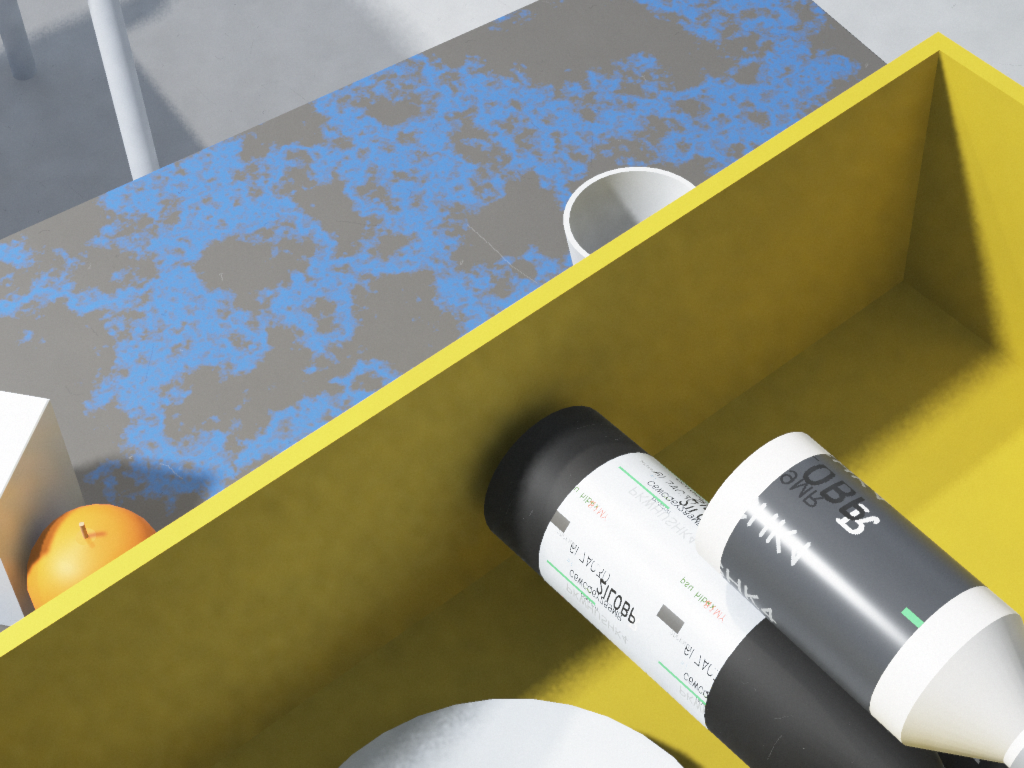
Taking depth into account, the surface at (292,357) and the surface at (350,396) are 4.4 centimetres apart.
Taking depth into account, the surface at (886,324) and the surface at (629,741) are 30.7 centimetres apart.
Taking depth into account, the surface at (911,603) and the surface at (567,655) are 24.6 centimetres apart.
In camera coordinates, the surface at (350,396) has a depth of 109.2 centimetres.
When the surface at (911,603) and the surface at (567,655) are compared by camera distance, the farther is the surface at (567,655).
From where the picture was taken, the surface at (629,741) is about 92.3 centimetres away.
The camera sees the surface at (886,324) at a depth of 110.5 centimetres.
